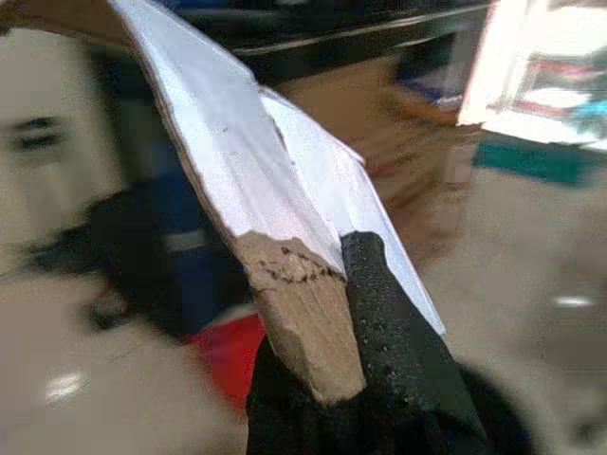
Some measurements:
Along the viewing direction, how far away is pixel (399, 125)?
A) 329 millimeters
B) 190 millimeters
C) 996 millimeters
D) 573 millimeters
C) 996 millimeters

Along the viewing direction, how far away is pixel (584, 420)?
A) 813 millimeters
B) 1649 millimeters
A) 813 millimeters

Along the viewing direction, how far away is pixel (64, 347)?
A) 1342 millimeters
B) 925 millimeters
B) 925 millimeters

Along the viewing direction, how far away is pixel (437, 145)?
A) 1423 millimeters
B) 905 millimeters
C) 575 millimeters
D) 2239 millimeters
B) 905 millimeters

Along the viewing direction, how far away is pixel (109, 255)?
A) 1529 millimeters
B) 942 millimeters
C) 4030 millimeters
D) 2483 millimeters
B) 942 millimeters

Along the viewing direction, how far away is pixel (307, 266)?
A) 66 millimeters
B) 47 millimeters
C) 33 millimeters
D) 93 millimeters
A) 66 millimeters

